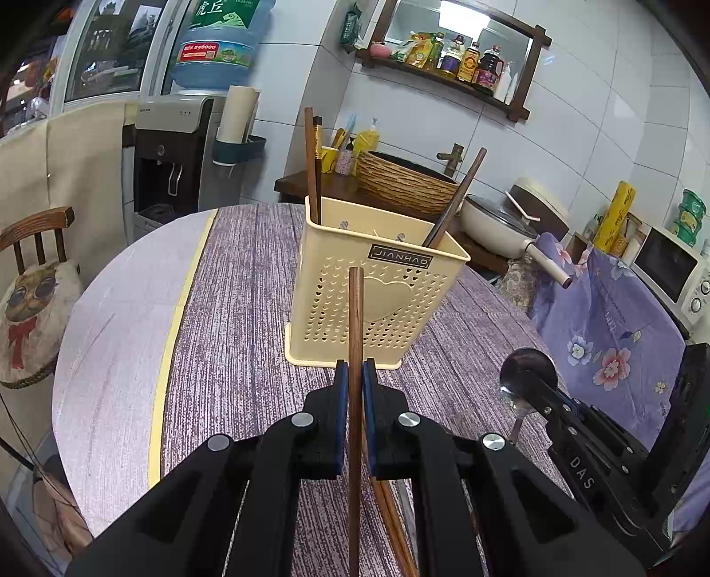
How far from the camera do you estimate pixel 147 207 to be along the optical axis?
71.8cm

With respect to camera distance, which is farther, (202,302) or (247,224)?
(247,224)

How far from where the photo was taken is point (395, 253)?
20.4 centimetres

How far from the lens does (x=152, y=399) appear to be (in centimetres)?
18.2

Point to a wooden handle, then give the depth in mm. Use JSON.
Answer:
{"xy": [457, 200], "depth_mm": 256}

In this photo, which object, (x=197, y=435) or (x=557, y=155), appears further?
(x=557, y=155)

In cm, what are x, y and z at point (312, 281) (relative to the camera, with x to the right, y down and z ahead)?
(-3.4, -1.3, 21.0)

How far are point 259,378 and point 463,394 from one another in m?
0.235

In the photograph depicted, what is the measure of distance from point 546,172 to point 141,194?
1.652 m

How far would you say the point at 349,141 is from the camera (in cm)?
105.2

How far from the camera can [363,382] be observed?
11.6cm

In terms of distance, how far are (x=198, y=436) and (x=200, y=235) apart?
0.346 meters

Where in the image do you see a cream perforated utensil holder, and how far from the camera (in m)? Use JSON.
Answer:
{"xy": [377, 284], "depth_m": 0.220}

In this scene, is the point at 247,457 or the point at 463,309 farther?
the point at 463,309

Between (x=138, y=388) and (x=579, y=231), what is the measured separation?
163.7 cm

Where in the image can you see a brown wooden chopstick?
[355,311]

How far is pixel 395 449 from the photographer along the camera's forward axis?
7.3cm

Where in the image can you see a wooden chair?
[43,221]

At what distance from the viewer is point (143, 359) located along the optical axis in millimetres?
207

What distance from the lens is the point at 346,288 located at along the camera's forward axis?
0.220 metres

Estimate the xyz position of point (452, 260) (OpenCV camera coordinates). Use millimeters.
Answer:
(81, -32, 216)
